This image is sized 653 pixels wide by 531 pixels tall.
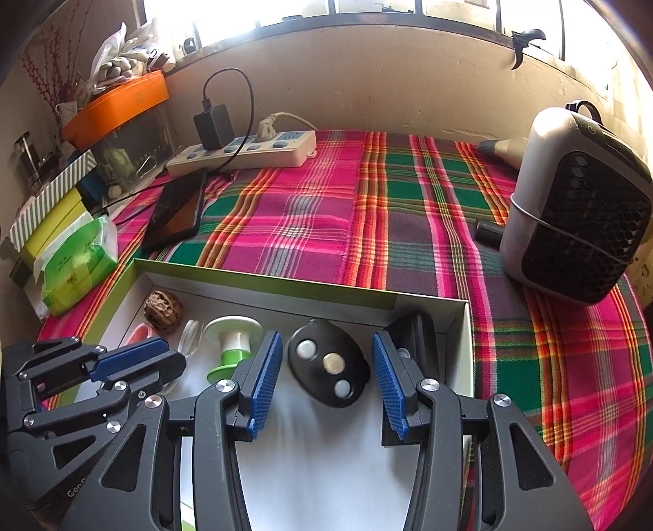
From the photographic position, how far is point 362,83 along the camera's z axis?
1.072ft

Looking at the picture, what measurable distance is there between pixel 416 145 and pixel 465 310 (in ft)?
0.992

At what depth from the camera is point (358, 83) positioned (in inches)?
12.92

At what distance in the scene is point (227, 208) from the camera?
252 mm

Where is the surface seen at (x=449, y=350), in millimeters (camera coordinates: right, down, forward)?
(69, 42, 123)

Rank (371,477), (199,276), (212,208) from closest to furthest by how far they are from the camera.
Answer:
(371,477), (199,276), (212,208)

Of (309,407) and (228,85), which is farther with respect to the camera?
(228,85)

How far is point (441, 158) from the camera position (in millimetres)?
288

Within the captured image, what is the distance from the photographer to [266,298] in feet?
0.493

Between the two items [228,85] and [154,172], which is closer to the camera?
[228,85]

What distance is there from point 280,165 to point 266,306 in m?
0.212

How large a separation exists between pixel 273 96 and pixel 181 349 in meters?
0.442

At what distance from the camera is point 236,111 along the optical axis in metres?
0.398

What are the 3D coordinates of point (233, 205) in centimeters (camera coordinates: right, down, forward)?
(-9.9, -7.4, 25.3)

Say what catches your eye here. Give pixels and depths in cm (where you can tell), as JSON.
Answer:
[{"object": "grey heater", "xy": [576, 208]}, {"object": "plaid tablecloth", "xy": [327, 213], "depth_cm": 22.3}, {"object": "box floor", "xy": [318, 458], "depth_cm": 10.2}, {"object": "black three-button remote", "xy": [327, 362], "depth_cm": 10.4}]

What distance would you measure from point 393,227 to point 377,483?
0.184 m

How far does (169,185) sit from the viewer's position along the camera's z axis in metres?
0.305

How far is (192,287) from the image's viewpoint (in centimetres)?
16.6
